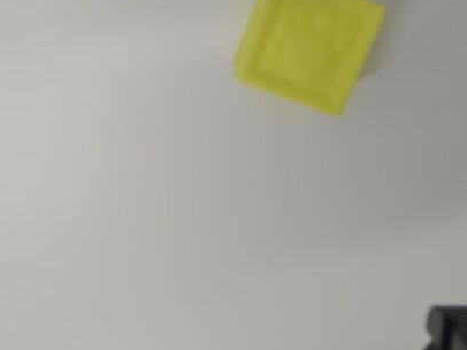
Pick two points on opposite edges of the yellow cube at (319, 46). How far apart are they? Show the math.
Actual size ≈ 5.7 cm
Edge pixels: (249, 20), (364, 63)
Apparent size = sqrt((364 - 249)^2 + (63 - 20)^2) = 123 px
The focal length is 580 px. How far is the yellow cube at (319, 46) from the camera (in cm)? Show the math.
Depth = focal length * actual size / apparent size = 580 * 5.7 / 123 = 26.9 cm
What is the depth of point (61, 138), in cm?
33.8
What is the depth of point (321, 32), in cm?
27.0
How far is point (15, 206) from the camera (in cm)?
34.9
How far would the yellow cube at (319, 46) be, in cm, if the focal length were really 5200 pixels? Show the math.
Depth = focal length * actual size / apparent size = 5200 * 5.7 / 123 = 241.0 cm
